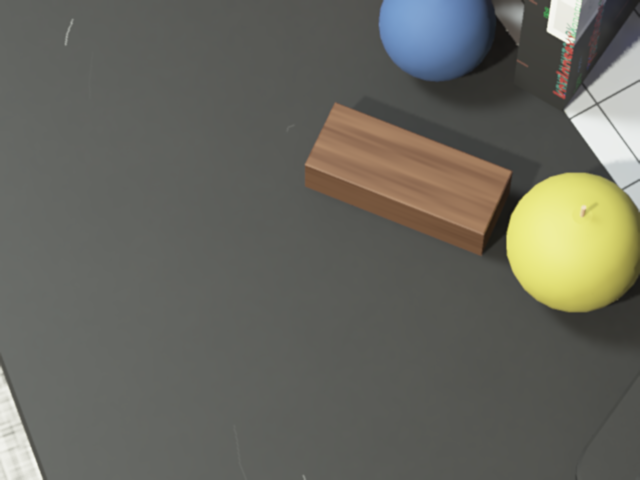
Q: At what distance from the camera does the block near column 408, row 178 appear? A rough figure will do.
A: In camera coordinates, the block near column 408, row 178 has a depth of 5 ft.
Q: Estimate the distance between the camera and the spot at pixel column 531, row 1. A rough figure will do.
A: The range from the camera to the spot at pixel column 531, row 1 is 5 ft.
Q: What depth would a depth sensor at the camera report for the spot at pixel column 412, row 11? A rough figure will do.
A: The z-distance from the camera to the spot at pixel column 412, row 11 is 5 ft.
